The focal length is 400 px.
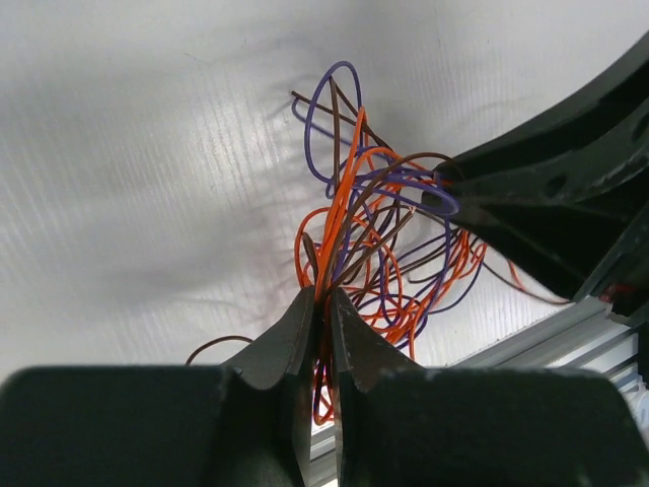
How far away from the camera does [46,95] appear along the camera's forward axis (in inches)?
6.12

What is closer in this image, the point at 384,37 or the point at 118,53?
the point at 118,53

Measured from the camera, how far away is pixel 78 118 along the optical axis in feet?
0.527

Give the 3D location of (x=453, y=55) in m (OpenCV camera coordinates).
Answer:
(0.076, -0.107, 0.209)

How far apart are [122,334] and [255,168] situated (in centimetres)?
9.9

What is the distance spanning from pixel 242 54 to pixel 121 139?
6.5cm

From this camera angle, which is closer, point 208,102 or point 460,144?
point 208,102

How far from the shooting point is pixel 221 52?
0.565 feet

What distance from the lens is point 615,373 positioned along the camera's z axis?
0.326 meters

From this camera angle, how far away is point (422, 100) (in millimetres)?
209

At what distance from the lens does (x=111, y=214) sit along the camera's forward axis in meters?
0.172

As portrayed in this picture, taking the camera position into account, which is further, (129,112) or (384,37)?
(384,37)

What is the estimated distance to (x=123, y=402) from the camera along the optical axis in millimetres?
32

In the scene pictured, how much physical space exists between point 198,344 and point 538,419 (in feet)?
0.619

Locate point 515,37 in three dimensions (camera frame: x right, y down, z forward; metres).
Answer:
(0.116, -0.123, 0.219)

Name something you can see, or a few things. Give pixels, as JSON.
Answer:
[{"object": "cables", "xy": [381, 244]}]

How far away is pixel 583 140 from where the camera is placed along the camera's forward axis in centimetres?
14.4

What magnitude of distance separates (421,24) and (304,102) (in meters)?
0.076
